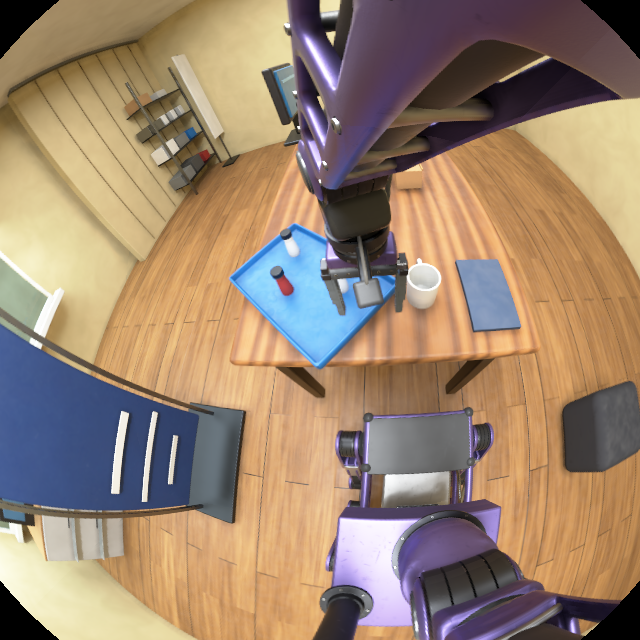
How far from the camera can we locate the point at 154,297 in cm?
213.5

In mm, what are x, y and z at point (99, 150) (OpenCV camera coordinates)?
(-2574, -1979, 1579)

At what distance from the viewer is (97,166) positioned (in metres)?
1.628

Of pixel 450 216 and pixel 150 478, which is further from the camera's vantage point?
pixel 150 478

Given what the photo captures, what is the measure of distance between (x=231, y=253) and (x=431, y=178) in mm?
1770

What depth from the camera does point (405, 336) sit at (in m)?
0.564

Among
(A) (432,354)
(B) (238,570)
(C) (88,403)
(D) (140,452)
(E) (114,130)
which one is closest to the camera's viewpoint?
(A) (432,354)

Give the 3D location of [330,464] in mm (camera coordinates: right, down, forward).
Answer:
(53, 725, 1104)

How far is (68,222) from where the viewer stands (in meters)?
1.589

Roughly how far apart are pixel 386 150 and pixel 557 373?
164.8 centimetres

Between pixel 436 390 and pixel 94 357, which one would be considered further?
pixel 94 357

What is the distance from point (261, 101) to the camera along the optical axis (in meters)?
2.688

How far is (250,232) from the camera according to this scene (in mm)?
2167

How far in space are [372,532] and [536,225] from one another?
2.399 meters

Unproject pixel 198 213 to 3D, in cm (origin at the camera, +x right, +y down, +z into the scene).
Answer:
(-156.4, -137.1, 273.9)

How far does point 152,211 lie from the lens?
262.4 centimetres

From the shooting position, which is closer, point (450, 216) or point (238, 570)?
point (450, 216)

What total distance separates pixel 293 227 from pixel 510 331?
0.744 m

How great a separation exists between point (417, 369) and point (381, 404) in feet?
0.872

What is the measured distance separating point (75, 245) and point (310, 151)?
10.699 feet

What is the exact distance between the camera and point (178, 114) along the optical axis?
2.515m

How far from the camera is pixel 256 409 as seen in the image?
1.341 m

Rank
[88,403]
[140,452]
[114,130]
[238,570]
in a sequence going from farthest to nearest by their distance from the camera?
[114,130]
[238,570]
[140,452]
[88,403]
